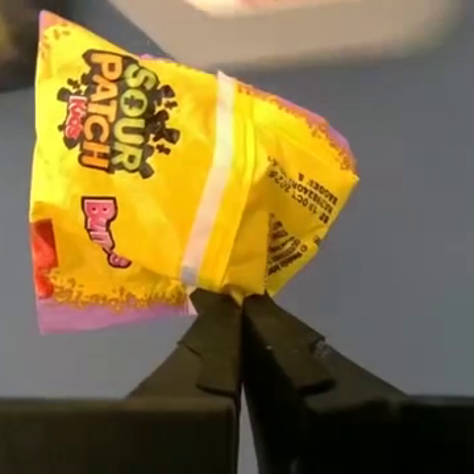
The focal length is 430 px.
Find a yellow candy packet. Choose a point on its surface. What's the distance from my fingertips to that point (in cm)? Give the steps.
Where the fingertips would meet: at (235, 316), depth ≈ 11.0 cm
Yellow candy packet: at (194, 177), depth ≈ 9.3 cm
Ahead = object depth − fingertip depth = 9.3 − 11.0 = -1.7 cm
Right of the fingertips ≈ -1.0 cm
Down from the fingertips ≈ -3.3 cm
Straight-line distance = √(ahead² + right² + down²) = √((-1.7)² + (-1.0)² + (-3.3)²) = 3.8 cm
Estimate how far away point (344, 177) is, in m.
0.10
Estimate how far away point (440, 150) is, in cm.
16.1
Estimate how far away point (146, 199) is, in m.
0.10
